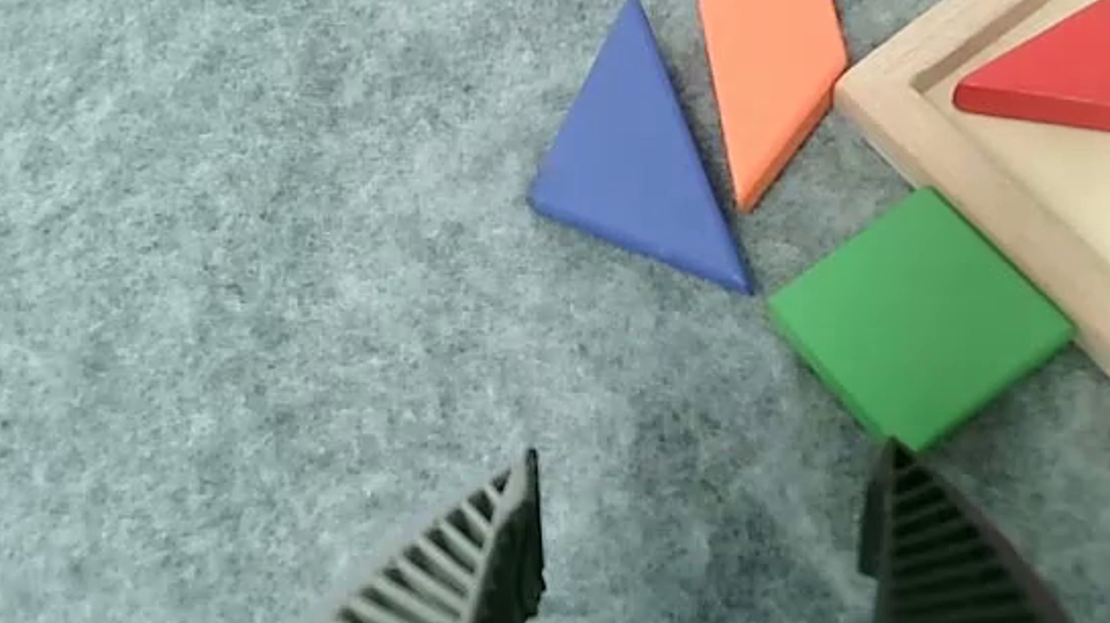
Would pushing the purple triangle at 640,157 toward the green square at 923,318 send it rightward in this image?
yes
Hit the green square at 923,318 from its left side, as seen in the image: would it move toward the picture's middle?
no
